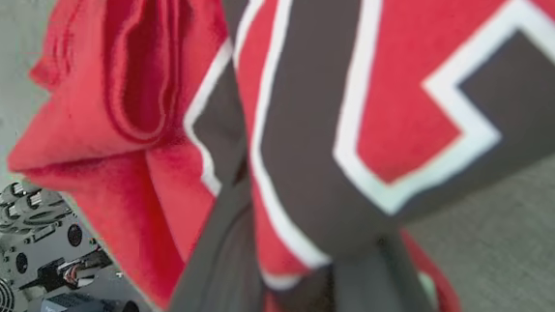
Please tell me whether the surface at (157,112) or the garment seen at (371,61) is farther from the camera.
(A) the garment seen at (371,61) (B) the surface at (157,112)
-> B
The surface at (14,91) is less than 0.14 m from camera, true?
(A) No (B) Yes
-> A
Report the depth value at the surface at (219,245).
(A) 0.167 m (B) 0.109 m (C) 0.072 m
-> C
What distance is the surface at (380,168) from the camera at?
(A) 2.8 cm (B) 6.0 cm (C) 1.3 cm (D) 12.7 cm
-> B
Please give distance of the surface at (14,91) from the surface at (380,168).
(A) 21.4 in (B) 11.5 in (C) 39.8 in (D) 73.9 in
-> B
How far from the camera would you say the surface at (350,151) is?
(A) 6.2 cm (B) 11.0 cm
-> A
